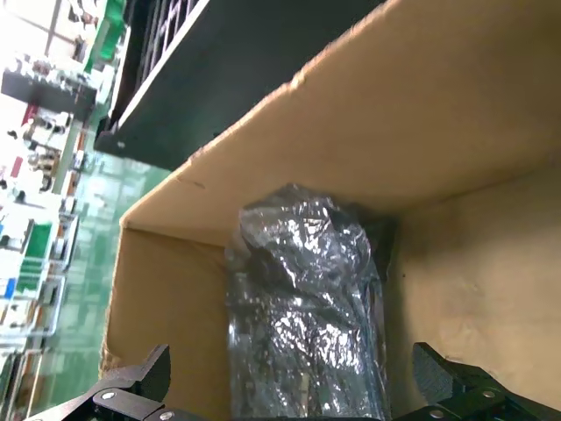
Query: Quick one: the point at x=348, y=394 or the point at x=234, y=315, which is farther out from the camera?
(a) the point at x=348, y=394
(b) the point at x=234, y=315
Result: (b)
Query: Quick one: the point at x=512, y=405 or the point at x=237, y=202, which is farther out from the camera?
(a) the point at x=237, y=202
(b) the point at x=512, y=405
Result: (a)
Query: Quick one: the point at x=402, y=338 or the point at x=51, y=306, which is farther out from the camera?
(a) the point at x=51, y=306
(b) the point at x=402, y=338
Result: (a)
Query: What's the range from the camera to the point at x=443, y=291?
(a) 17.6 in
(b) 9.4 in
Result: (b)
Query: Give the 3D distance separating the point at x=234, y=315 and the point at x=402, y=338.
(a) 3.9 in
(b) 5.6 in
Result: (b)
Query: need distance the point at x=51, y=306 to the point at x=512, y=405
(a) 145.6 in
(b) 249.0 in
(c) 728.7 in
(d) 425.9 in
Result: (b)
